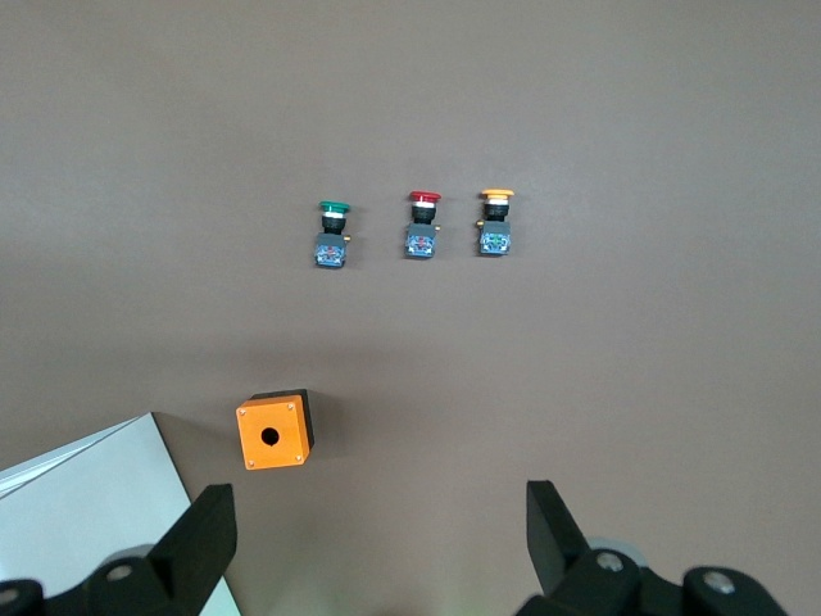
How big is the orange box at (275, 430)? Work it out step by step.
Real size ≈ 9.0 cm
Opposite edges: (270, 392), (281, 466)
Size in the image = √((281 − 270)² + (466 − 392)²) = 75 px
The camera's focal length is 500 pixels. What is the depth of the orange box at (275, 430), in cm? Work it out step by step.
Distance = focal length × real size ÷ size in the image = 500 × 9.0 ÷ 75 = 60.0 cm
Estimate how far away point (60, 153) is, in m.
0.620
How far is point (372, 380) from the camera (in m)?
0.646
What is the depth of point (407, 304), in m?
0.635
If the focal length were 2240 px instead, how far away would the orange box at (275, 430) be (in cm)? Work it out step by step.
Distance = focal length × real size ÷ size in the image = 2240 × 9.0 ÷ 75 = 268.8 cm
